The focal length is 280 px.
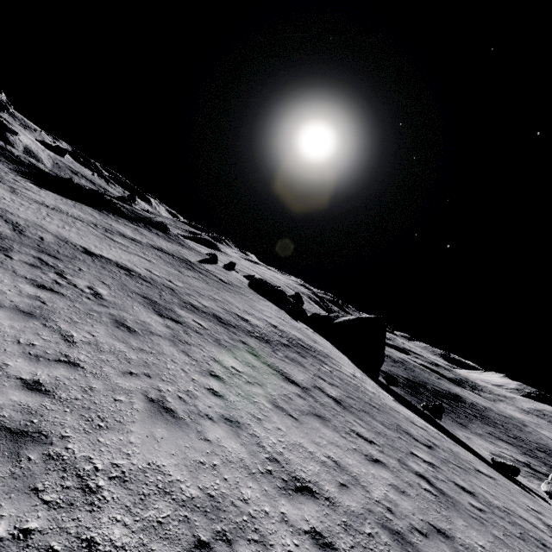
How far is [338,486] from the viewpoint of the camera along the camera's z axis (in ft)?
21.7

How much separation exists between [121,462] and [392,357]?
79028 millimetres

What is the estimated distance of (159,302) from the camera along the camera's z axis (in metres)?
13.2

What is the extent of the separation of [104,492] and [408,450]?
35.7 ft

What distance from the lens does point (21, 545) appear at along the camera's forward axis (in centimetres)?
296

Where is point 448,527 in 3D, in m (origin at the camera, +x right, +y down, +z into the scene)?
(4.48, 6.54, 7.18)

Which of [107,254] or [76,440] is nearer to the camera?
[76,440]

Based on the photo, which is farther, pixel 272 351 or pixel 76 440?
pixel 272 351

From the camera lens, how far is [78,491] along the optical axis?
3.74m

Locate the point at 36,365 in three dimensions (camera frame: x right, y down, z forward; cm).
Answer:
(-478, 178, 551)

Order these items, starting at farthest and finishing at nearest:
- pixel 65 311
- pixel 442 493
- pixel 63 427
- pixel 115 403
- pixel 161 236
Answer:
pixel 161 236 > pixel 442 493 > pixel 65 311 > pixel 115 403 > pixel 63 427

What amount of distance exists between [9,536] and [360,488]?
22.7 feet

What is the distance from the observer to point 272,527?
15.4 ft

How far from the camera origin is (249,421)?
7375 millimetres

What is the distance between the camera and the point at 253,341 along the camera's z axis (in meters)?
14.5

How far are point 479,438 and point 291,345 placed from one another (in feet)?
154

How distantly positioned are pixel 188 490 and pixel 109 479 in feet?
4.08

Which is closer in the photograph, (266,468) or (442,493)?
(266,468)

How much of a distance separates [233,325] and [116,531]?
12227mm

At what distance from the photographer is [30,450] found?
3922 mm

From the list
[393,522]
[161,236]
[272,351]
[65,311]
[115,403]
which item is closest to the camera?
[115,403]

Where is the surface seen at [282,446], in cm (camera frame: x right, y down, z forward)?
(16, 434, 703)

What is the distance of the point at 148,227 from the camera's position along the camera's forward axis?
4141 centimetres
